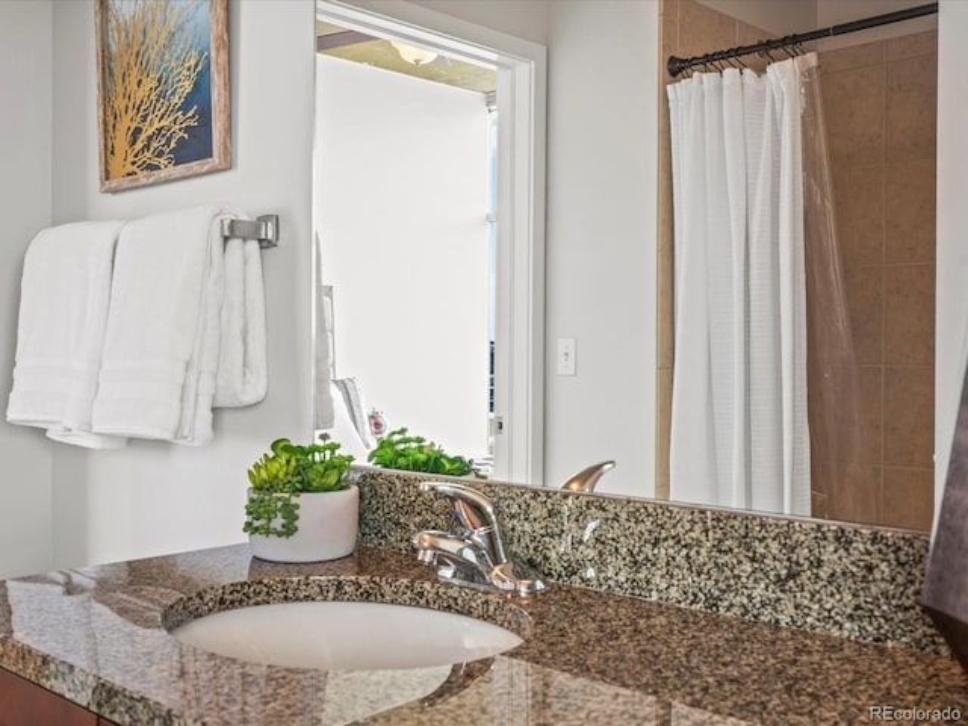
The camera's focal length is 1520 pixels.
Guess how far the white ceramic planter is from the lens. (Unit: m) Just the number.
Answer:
2.0
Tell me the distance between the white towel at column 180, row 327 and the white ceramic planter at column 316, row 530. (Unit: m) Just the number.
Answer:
0.5
